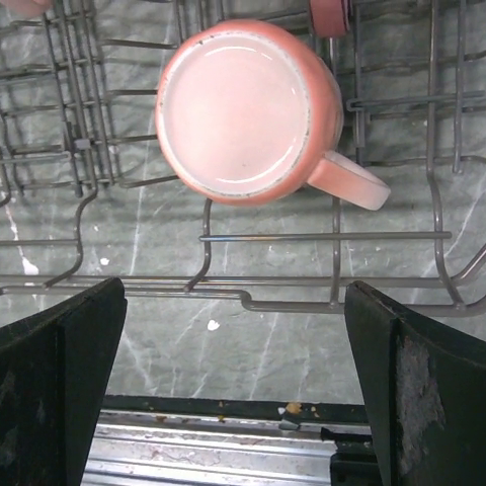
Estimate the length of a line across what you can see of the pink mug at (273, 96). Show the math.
Actual span ≈ 7.3 cm
Opposite edges: (270, 200), (276, 27)
Apparent span = √((276 − 270)² + (200 − 27)²) = 173 px
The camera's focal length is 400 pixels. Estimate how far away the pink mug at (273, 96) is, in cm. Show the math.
Distance = focal length × actual span / apparent span = 400 × 7.3 / 173 = 16.9 cm
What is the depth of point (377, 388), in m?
0.112
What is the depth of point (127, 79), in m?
0.288
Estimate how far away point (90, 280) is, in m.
0.346
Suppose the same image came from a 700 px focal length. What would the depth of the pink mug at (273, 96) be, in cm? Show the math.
Distance = focal length × actual span / apparent span = 700 × 7.3 / 173 = 29.5 cm
